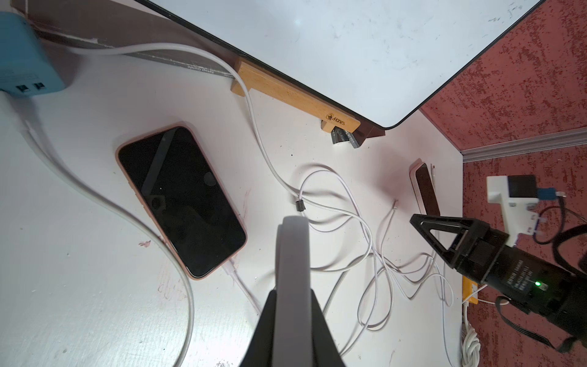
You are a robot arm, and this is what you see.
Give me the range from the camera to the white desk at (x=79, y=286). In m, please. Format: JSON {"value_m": 0.178}
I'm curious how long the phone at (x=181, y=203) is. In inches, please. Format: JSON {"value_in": 6.0}
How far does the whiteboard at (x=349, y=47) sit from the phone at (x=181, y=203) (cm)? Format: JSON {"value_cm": 25.1}
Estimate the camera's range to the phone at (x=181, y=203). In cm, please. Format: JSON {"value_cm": 22.0}
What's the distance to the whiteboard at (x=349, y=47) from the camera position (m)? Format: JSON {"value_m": 0.240}
